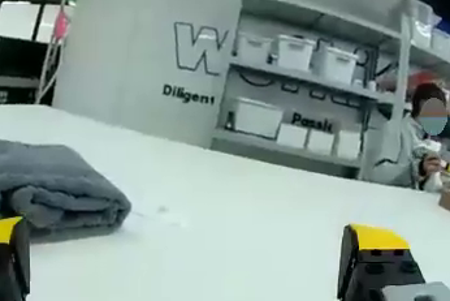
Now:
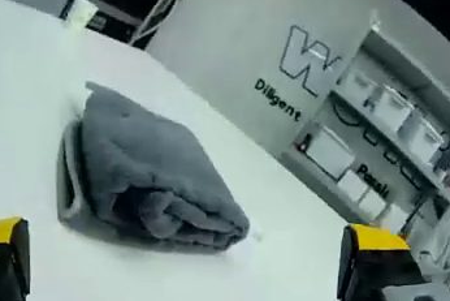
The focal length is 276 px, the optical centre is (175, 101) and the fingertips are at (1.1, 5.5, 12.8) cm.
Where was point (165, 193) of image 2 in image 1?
[26, 187]
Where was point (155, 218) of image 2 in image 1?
[26, 209]
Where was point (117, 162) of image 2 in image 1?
out of view
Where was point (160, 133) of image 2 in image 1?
[35, 154]
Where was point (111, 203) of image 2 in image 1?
out of view
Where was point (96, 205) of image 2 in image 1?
out of view
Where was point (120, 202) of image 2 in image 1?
[3, 208]
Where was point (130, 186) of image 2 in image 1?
[1, 193]
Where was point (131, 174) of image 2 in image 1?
[0, 184]
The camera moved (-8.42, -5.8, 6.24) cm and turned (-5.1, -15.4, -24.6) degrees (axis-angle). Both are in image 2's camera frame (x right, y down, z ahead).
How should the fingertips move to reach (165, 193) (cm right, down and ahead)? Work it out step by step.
Same point in image 1: (26, 187)
Lens distortion: significant, but it mostly cancels in the depth
With the camera's turn undone = (26, 187) rotated by (5.1, 15.4, 24.6) degrees = (97, 107)
Shift in y = 107 − 193 = -86 px
Pixels from centre = 107 − 101 = 6 px
Depth = (focal length × move down − pixels from centre × move ahead) / shift = (276 × (-5.8) − 6 × 6.24) / (-86) = (-1600.8 − 37.44) / (-86) = -1638.24 / (-86) = 19.0 cm
Right of the camera ≈ -0.7 cm
Down from the camera ≈ 6.6 cm
From the fingertips = (right, down, depth) − fingertips = (-0.7, 6.6, 19.0) − (1.1, 5.5, 12.8) = (-1.8, 1.1, 6.2) cm
Would closing now pinch that exact spot? no
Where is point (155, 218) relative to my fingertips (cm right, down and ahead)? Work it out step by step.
Same point in image 1: (26, 209)
Lens distortion: significant, but it mostly cancels in the depth
With the camera's turn undone = (26, 209) rotated by (5.1, 15.4, 24.6) degrees = (90, 125)
Shift in y = 125 − 218 = -93 px
Pixels from centre = 125 − 101 = 24 px
Depth = (focal length × move down − pixels from centre × move ahead) / shift = (276 × (-5.8) − 24 × 6.24) / (-93) = (-1600.8 − 149.76) / (-93) = -1750.56 / (-93) = 18.8 cm
Right of the camera ≈ -1.5 cm
Down from the camera ≈ 8.5 cm
From the fingertips = (right, down, depth) − fingertips = (-1.5, 8.5, 18.8) − (1.1, 5.5, 12.8) = (-2.6, 3.0, 6.0) cm
Would closing now pinch that exact spot? no
